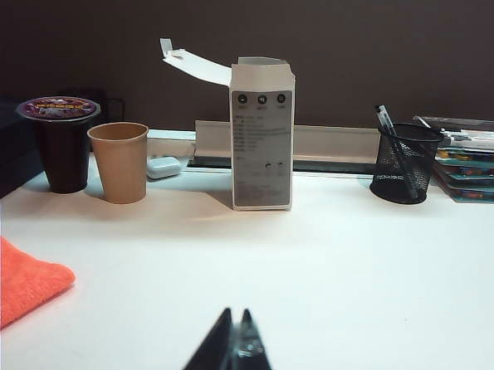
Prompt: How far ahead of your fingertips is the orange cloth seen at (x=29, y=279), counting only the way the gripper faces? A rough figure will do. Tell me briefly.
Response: Around 18 cm forward.

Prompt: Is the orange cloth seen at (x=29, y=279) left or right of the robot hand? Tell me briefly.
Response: Left!

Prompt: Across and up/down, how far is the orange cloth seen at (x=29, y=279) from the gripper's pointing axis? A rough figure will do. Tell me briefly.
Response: Move the gripper 21 cm left and 17 cm down.

